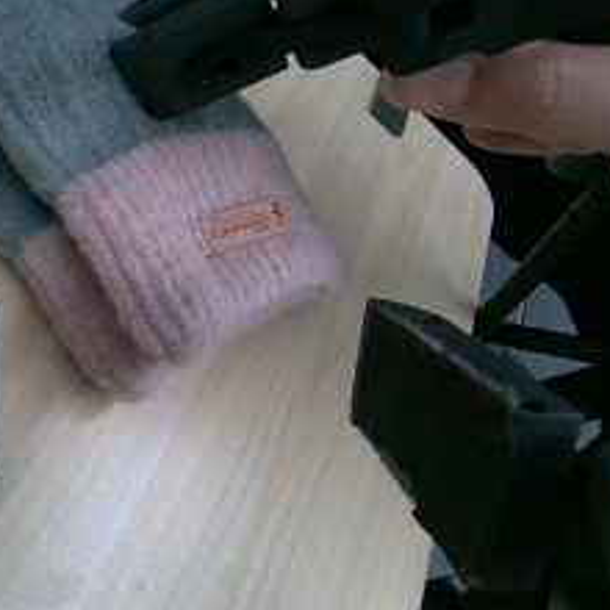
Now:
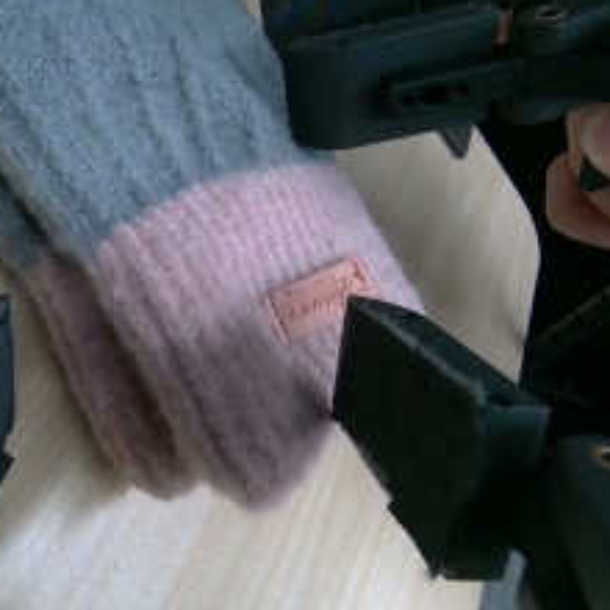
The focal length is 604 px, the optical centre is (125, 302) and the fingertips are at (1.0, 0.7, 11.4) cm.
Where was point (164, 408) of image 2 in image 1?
[119, 308]
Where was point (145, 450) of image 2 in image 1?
[110, 364]
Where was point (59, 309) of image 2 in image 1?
[42, 278]
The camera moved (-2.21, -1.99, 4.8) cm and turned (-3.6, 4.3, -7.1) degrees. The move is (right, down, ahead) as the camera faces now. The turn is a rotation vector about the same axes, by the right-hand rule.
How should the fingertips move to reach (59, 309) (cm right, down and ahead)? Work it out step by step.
In image 1: (42, 278)
Lens distortion: small
Corrected for the turn = (42, 278) rotated by (3.6, -4.3, 7.1) degrees = (1, 226)
Parallax in y = 226 - 309 = -83 px
Pixels from centre = 226 - 302 = -76 px
Depth = (focal length × move down - pixels from centre × move ahead) / parallax = (604 × (-1.99) - (-76) × 4.8) / (-83) = (-1201.96 - (-364.8)) / (-83) = -837.16 / (-83) = 10.1 cm
Right of the camera = (x - centre x) × depth / focal length = (59 - 125) × 10.1 / 604 = -1.1 cm
Down from the camera = (y - centre y) × depth / focal length = (309 - 302) × 10.1 / 604 = 0.1 cm
Offset = (right, down, depth) - fingertips = (-1.1, 0.1, 10.1) - (1.0, 0.7, 11.4) = (-2.1, -0.6, -1.3) cm
Would closing now pinch that exact spot? maybe
